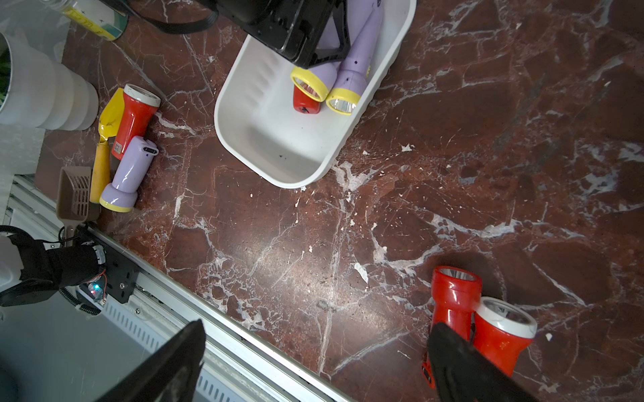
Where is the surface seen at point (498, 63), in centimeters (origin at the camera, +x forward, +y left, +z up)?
(25.7, -20.9, 14.7)

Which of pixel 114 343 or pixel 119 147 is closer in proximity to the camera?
pixel 119 147

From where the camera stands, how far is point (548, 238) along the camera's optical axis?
244 mm

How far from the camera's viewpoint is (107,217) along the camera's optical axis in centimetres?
43.2

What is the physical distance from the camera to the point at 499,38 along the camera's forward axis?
0.256 meters

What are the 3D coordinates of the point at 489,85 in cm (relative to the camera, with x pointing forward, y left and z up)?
(25.9, -20.1, 12.5)

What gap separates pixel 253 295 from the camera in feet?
1.125

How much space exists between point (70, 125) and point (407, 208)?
0.593 m

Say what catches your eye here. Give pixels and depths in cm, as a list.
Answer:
- yellow-handled spatula [104, 149]: 39.8 cm

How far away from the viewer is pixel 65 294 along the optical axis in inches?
17.36

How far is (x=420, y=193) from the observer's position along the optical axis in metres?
0.279

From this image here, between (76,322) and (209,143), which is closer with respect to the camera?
(209,143)

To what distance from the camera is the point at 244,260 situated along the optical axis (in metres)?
0.347

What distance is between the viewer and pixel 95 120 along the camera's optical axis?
44.2 cm

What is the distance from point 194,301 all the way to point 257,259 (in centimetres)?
13.6

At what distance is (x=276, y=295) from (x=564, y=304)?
13.18 inches

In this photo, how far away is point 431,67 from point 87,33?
0.638 m

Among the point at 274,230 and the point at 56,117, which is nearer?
the point at 274,230
